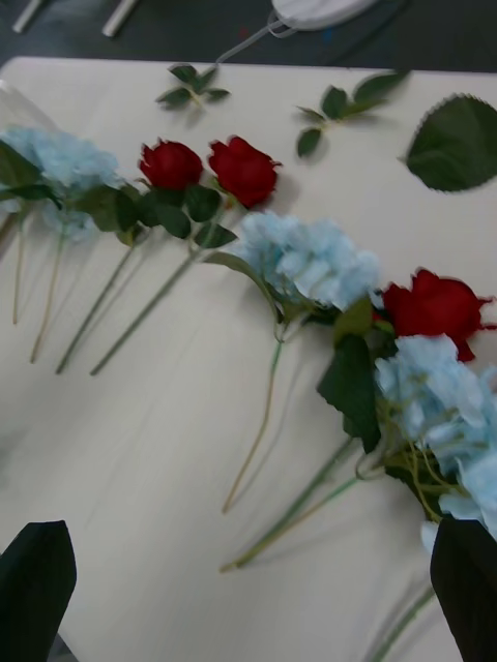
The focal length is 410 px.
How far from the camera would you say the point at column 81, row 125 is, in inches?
Looks like 28.7 in.
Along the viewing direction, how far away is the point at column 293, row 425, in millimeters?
That's 387 mm.
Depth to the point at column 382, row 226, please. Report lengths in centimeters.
Around 41.8 cm.
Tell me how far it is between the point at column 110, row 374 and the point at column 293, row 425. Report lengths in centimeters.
approx 24.4 cm
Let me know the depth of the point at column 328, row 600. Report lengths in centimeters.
That's 32.7 cm.
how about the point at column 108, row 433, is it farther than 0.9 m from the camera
no
